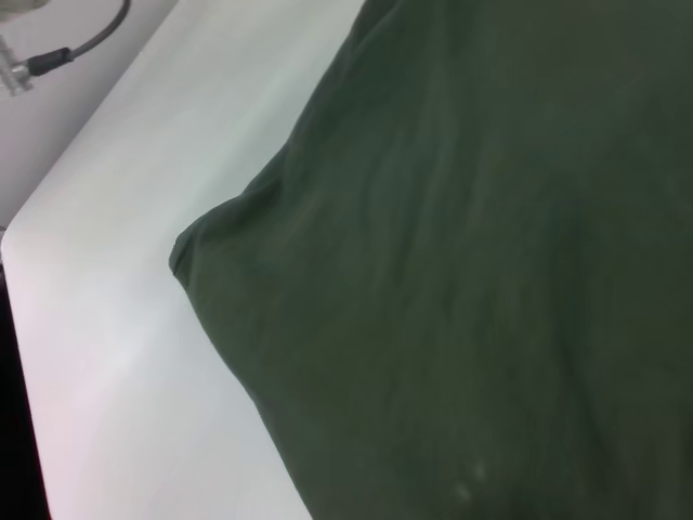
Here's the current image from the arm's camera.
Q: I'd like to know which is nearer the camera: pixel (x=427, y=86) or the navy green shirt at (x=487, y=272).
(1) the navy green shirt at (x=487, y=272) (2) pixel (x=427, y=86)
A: (1) the navy green shirt at (x=487, y=272)
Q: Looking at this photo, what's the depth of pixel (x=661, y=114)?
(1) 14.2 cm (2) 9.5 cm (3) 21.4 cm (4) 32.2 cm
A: (3) 21.4 cm
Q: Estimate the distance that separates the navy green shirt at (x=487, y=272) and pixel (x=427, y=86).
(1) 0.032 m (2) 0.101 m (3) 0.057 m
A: (2) 0.101 m
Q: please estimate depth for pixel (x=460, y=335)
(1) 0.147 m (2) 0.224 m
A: (2) 0.224 m
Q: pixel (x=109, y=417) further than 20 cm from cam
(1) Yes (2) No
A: (1) Yes
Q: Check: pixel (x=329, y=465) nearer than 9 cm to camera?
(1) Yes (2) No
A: (2) No
